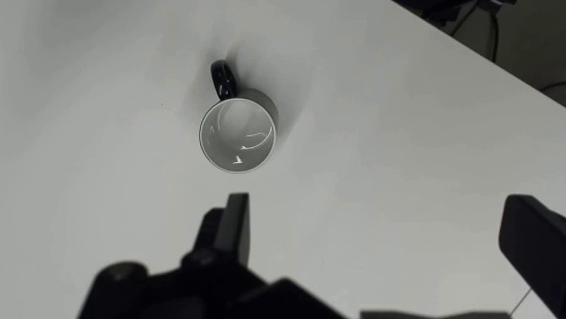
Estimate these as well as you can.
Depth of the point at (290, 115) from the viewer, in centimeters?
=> I'd estimate 58.1 centimeters.
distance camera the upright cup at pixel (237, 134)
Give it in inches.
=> Looks like 22.1 inches.
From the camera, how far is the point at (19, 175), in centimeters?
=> 61.4 centimeters.
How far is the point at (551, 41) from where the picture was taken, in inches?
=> Close to 47.9 inches.
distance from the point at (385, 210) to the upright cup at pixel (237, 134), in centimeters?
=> 21.7 centimeters
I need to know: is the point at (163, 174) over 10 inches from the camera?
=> Yes
